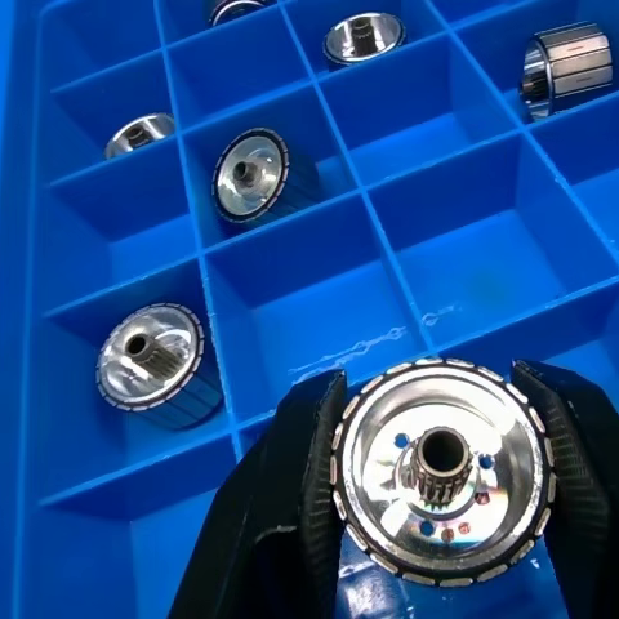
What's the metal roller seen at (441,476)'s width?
around 3.6 cm
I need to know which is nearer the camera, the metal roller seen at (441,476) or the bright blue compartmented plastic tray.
the metal roller
